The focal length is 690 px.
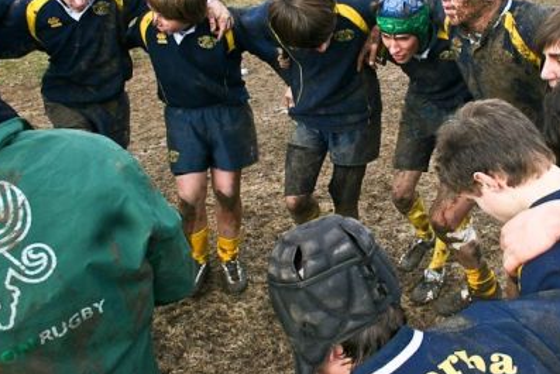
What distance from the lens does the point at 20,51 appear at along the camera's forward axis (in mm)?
4571

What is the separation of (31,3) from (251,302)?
234 cm

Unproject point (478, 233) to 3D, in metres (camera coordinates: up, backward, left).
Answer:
(-0.35, -5.06, -1.47)

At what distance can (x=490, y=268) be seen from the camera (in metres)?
4.44

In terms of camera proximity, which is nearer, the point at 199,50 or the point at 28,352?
the point at 28,352

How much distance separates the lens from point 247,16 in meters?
4.27

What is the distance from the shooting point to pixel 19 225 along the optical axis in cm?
176

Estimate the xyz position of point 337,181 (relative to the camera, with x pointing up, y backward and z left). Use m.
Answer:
(0.04, -4.47, -0.37)

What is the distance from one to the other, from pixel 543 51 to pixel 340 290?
6.30 ft

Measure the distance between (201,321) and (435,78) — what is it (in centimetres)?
210

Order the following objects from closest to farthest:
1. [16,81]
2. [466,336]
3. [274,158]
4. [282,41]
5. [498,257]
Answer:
[466,336] → [282,41] → [498,257] → [274,158] → [16,81]

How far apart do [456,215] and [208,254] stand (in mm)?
1790

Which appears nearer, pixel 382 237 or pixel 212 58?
pixel 212 58

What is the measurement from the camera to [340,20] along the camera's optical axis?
13.2 feet

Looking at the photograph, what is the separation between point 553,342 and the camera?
4.84 feet

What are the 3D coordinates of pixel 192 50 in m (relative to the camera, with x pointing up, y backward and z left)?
(0.82, -4.19, 0.52)

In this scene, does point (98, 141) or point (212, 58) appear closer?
point (98, 141)

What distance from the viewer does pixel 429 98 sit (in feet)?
14.0

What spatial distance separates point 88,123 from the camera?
470 centimetres

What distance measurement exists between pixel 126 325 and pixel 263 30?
2599 mm

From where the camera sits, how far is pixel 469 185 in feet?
7.13

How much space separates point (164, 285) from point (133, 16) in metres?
2.89

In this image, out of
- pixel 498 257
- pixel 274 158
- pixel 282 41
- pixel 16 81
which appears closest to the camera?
pixel 282 41
